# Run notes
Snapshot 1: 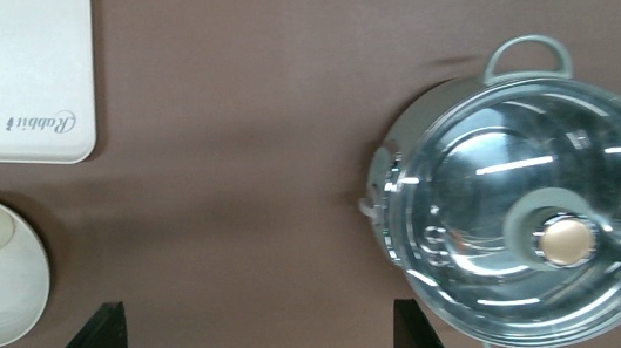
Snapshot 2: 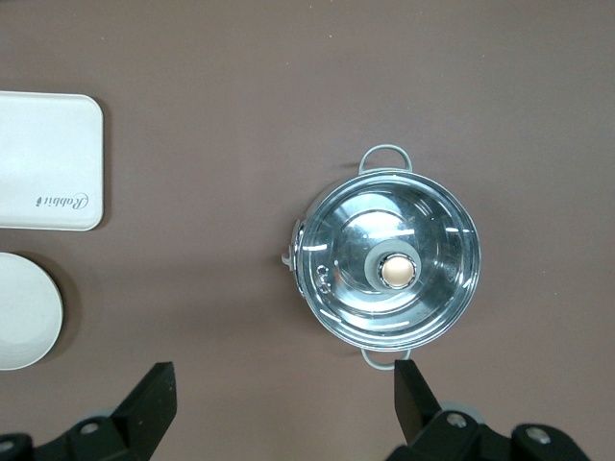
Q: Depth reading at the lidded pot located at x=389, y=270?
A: 0.439 m
